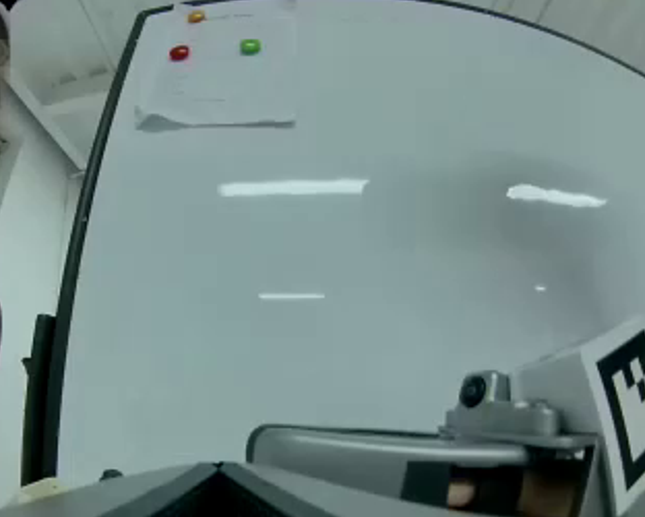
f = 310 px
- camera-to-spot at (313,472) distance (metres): 0.09
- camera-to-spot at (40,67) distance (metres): 1.43
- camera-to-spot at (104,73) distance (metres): 1.72
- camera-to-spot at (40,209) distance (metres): 1.55
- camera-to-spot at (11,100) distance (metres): 1.38
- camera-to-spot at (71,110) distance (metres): 1.70
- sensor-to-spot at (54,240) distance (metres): 1.64
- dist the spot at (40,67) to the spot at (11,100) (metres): 0.31
